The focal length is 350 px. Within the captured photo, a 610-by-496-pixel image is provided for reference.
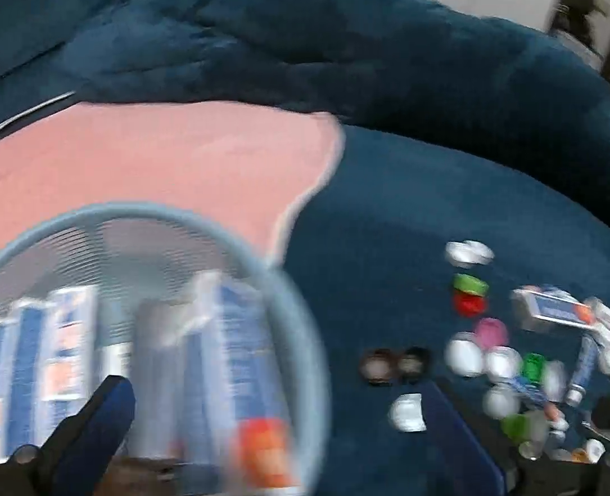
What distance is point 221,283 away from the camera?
20.0cm

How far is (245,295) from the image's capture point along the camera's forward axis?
208 millimetres

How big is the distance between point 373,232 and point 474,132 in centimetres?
35.8

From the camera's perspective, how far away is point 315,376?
0.175m

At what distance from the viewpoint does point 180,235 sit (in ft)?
0.776

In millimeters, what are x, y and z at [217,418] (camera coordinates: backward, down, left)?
(-137, 76, 39)

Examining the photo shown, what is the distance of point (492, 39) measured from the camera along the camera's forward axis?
0.479m

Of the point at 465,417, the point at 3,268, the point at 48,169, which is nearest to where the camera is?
the point at 465,417

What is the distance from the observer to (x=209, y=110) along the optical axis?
1.744ft

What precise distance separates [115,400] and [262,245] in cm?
24.7

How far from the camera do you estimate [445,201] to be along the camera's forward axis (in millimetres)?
464

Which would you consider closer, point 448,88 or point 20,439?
point 20,439

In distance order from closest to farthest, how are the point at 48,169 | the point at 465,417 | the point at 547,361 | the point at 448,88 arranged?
the point at 465,417 → the point at 547,361 → the point at 48,169 → the point at 448,88

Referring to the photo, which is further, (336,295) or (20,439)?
(336,295)

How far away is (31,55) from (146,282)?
629mm

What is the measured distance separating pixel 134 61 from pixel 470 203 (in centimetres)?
61.6

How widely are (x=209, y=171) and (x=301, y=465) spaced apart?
34.7 centimetres

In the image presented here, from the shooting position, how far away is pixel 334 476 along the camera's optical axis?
209mm

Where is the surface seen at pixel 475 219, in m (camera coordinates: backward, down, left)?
(-0.449, -0.044, -0.243)

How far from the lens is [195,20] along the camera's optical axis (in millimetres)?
536

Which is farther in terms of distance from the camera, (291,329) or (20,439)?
(291,329)

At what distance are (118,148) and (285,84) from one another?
30.7cm

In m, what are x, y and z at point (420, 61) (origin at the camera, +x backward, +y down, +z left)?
(-0.507, -0.322, -0.200)
